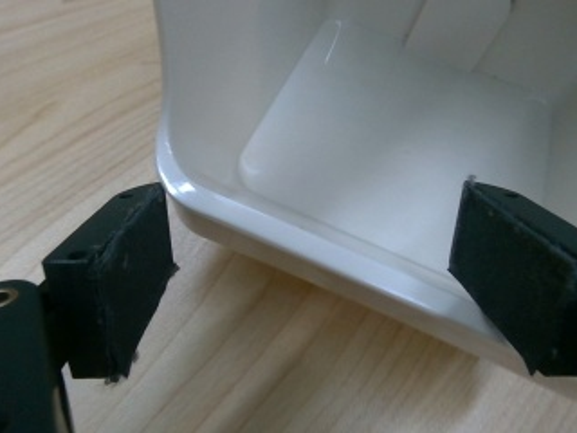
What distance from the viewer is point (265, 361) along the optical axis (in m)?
0.12

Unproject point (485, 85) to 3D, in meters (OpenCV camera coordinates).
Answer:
(0.109, -0.072, 0.215)

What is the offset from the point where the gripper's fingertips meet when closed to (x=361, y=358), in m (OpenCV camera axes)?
(0.015, 0.041, 0.018)

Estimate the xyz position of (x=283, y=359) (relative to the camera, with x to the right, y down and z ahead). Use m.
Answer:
(-0.001, 0.046, 0.126)

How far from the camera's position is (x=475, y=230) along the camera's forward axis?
0.306 feet

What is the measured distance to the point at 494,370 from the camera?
13.5 cm

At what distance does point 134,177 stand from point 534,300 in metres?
0.14

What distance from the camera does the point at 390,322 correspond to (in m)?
0.14

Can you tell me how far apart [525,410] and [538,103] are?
0.16 metres

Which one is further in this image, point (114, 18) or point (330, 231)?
point (114, 18)

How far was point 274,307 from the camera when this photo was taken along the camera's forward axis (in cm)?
13.4

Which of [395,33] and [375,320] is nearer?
[375,320]

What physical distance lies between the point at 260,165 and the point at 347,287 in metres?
0.08

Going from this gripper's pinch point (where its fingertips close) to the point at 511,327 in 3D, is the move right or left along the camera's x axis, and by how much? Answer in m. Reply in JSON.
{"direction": "right", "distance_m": 0.038}

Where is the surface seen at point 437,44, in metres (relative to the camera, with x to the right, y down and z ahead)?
(0.082, -0.095, 0.216)

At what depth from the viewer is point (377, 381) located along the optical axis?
12.7 cm

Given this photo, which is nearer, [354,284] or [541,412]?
[354,284]

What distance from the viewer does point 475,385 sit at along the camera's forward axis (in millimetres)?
132

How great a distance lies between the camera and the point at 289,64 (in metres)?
0.19

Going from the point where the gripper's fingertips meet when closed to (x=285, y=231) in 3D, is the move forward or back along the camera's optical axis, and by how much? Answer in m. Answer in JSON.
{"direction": "back", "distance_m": 0.021}

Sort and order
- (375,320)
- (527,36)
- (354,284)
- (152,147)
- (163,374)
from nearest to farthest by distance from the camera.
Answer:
1. (354,284)
2. (163,374)
3. (375,320)
4. (152,147)
5. (527,36)

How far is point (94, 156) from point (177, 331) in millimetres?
80

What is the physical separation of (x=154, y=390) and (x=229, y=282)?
41mm

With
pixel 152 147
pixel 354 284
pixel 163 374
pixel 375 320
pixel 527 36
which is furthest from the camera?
pixel 527 36

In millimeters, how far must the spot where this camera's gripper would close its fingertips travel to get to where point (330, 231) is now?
42

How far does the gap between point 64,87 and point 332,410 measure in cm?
17.1

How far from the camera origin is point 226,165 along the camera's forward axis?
15.4 cm
